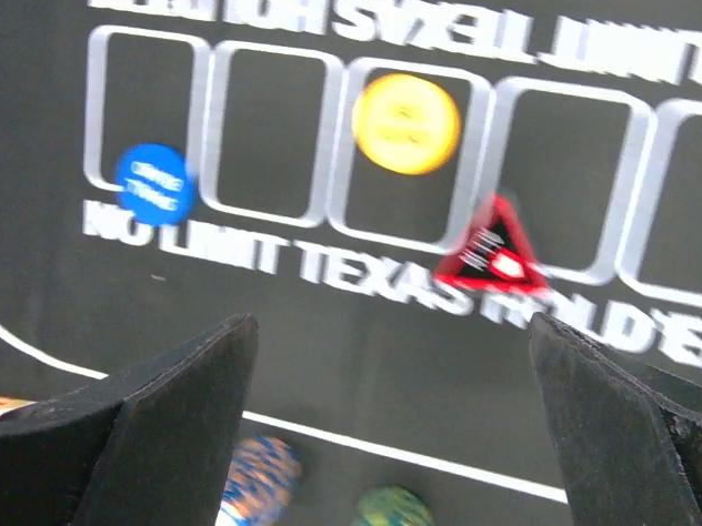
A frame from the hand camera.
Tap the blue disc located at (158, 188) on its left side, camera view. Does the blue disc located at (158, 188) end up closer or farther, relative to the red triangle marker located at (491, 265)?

closer

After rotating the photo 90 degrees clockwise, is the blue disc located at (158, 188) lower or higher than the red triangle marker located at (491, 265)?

higher

